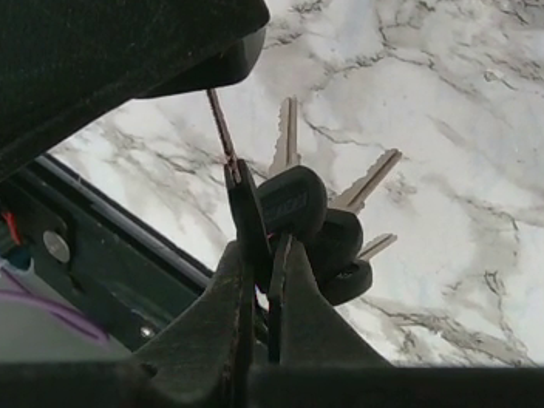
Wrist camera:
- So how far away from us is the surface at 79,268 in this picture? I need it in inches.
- Around 20.0 inches.
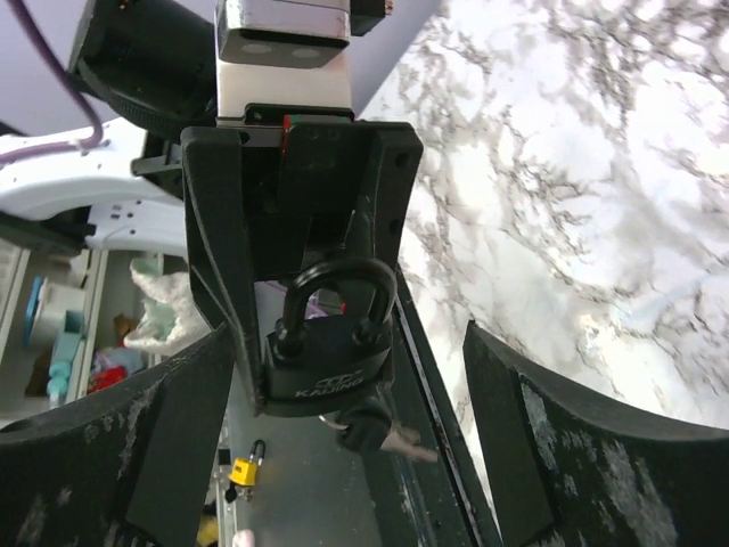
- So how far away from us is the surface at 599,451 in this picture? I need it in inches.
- Around 2.4 inches.
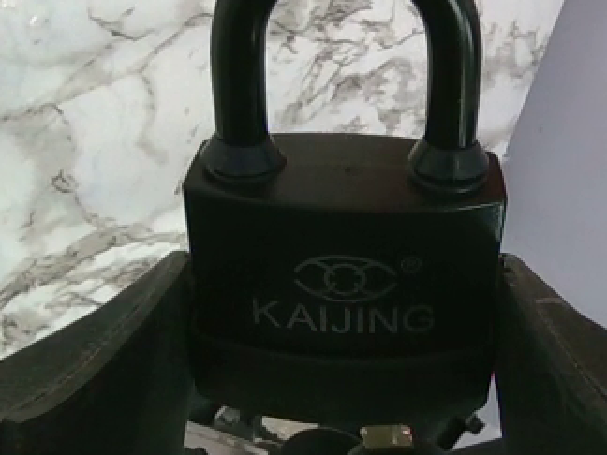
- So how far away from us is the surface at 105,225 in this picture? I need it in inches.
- Around 14.0 inches.
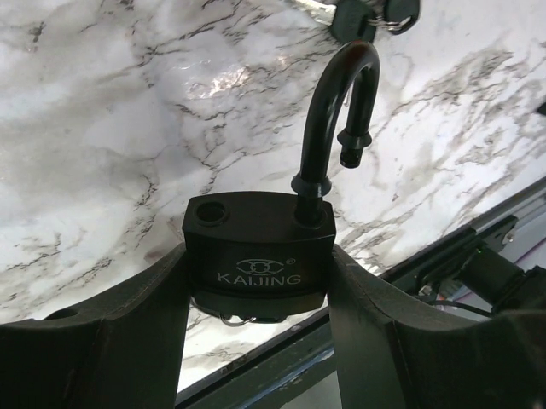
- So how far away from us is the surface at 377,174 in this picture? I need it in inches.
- Around 10.8 inches.
